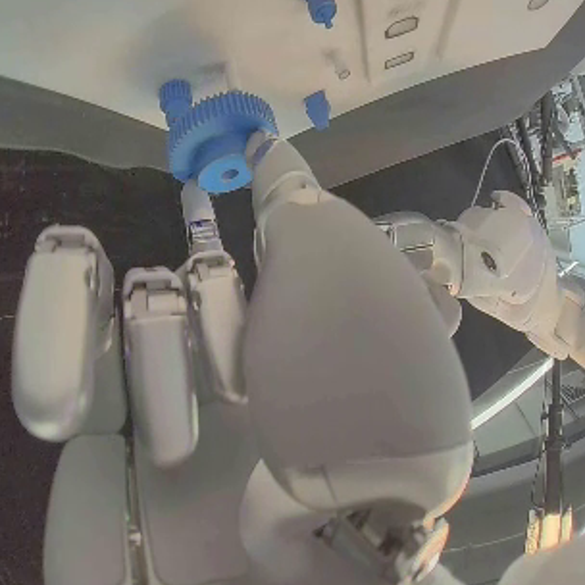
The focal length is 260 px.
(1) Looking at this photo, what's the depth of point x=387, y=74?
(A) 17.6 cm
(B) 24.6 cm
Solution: A
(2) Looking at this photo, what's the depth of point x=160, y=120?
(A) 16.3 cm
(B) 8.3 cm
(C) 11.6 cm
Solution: A
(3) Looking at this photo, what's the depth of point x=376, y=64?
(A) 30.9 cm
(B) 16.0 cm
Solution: B
